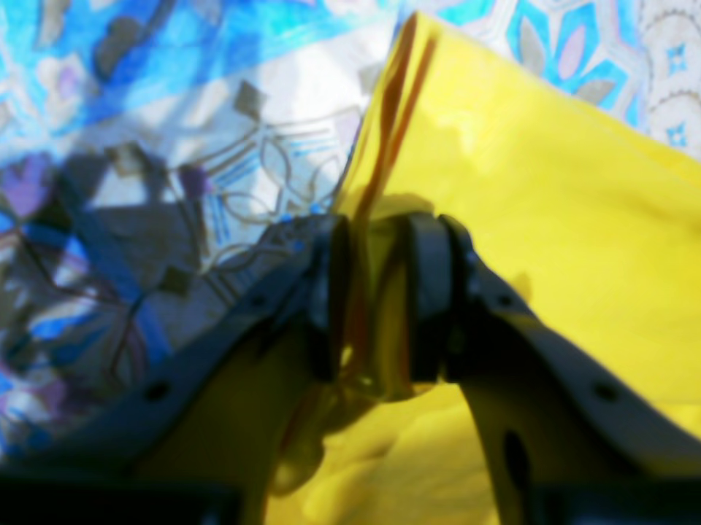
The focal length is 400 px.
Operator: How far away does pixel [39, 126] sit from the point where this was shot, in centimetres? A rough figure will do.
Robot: 10
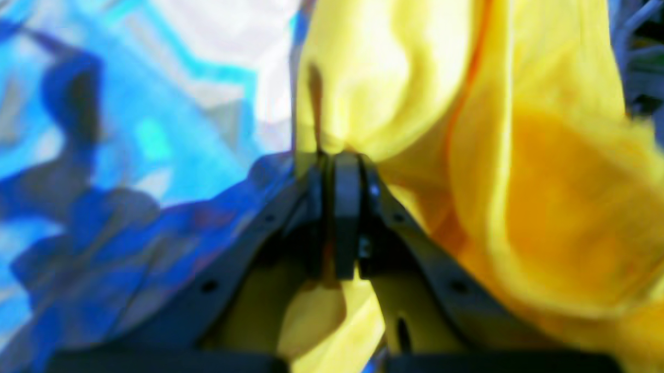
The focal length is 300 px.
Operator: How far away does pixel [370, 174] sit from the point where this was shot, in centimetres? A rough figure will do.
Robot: 10
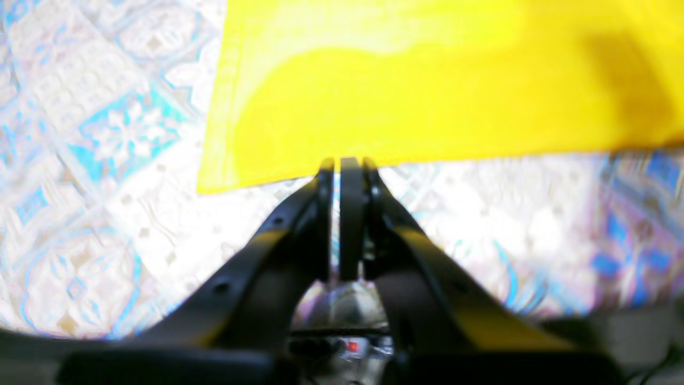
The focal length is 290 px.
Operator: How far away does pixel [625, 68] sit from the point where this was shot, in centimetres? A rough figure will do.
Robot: 24
